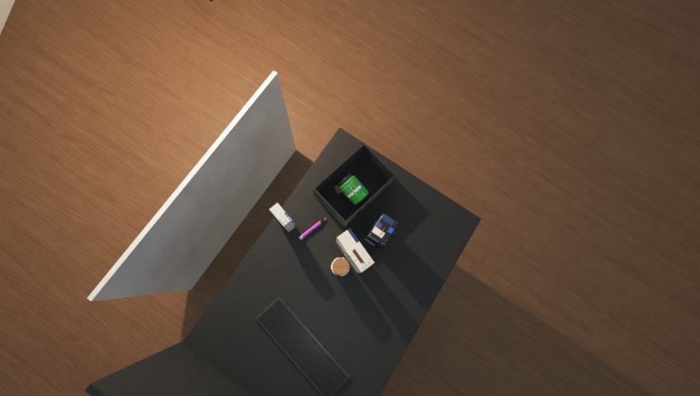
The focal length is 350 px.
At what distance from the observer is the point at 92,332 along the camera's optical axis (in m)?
2.164

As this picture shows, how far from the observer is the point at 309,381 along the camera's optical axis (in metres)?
1.385

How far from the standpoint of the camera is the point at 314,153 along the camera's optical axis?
2506mm

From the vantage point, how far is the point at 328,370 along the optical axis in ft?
4.577

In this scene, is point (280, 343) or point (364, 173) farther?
point (364, 173)

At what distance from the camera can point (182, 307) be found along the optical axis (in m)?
2.229

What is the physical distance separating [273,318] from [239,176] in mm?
805

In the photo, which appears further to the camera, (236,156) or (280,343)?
(236,156)

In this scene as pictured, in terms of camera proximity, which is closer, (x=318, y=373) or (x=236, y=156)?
(x=318, y=373)

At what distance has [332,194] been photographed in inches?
61.65

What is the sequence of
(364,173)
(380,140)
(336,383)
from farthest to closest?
(380,140)
(364,173)
(336,383)

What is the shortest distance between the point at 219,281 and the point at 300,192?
1.110m

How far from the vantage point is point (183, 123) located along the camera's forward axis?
2492 mm

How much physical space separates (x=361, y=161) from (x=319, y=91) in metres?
1.222

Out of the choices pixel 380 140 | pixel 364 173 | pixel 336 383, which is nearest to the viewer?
pixel 336 383

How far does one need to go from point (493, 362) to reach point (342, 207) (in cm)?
159.0

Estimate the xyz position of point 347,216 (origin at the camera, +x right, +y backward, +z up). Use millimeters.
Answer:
(-9, -1549, -83)

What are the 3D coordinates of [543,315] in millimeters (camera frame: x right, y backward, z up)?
(1314, -2363, -799)

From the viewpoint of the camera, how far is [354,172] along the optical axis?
1.594 metres

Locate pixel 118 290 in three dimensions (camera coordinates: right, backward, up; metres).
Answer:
(-0.956, -1.438, -0.384)

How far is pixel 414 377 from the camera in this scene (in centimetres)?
222.7

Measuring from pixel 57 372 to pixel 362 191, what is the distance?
221.3cm

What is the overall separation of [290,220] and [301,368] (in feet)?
1.958
